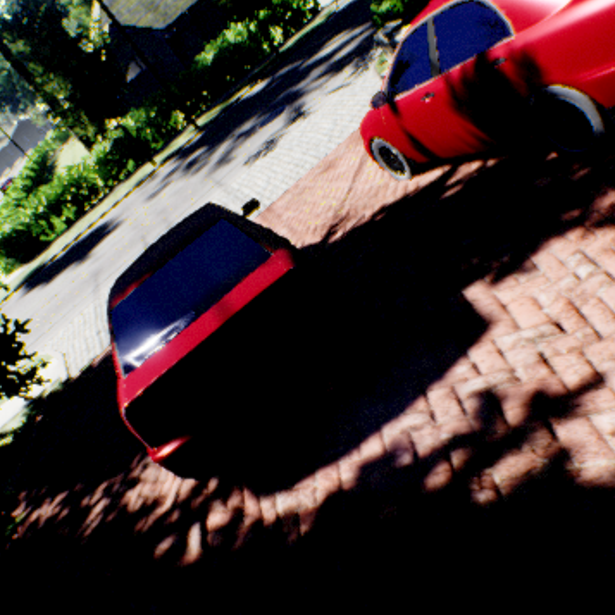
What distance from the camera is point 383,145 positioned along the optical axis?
7078 mm

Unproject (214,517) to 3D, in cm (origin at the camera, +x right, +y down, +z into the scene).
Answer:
(-72, 163, 416)

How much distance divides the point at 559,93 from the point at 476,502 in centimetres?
313

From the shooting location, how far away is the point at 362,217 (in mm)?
7326

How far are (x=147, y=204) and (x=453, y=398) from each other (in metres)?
17.8

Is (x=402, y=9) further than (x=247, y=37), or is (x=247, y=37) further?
(x=247, y=37)

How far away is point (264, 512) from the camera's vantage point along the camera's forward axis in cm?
383

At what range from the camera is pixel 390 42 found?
10.8 m

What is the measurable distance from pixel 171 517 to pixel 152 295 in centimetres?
186

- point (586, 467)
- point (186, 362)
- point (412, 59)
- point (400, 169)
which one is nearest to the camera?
point (586, 467)

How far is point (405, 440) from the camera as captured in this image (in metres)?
3.48

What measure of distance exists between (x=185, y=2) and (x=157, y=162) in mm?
15709

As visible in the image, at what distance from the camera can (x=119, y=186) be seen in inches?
977

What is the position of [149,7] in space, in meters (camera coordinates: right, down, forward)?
(-9.64, -17.99, 33.99)

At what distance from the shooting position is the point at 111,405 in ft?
27.1

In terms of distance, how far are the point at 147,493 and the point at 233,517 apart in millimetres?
1526

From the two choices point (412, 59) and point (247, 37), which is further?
point (247, 37)

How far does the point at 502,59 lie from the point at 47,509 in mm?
6860

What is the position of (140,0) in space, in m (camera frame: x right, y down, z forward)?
(-10.25, -18.57, 34.32)

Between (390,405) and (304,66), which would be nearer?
(390,405)

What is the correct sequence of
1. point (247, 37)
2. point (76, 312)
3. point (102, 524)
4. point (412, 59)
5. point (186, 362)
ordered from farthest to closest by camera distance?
point (247, 37), point (76, 312), point (412, 59), point (102, 524), point (186, 362)

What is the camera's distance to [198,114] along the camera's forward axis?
2600 cm

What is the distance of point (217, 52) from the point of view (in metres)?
25.2
